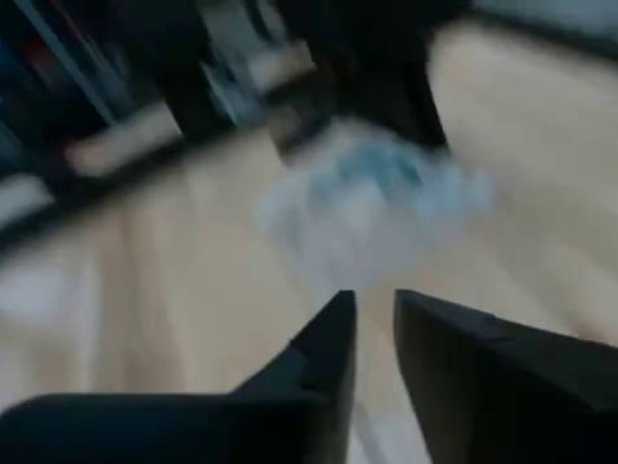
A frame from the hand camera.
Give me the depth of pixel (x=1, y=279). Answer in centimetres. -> around 41.6 centimetres
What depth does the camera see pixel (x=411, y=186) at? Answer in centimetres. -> around 32.2 centimetres
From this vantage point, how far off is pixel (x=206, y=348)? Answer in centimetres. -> around 28.2 centimetres
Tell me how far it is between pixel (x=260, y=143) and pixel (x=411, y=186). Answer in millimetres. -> around 176 millimetres
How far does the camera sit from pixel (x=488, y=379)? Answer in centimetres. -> around 6.1 centimetres
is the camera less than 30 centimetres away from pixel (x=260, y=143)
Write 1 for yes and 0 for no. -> 0
